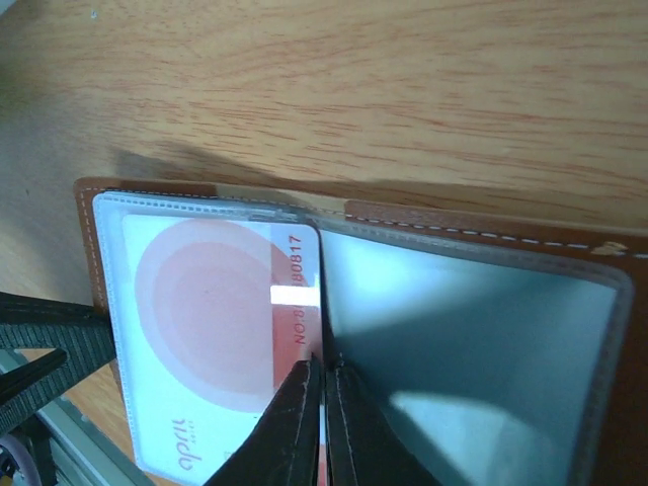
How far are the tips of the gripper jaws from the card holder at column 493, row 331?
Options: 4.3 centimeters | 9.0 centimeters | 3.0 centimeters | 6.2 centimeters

4.3 centimeters

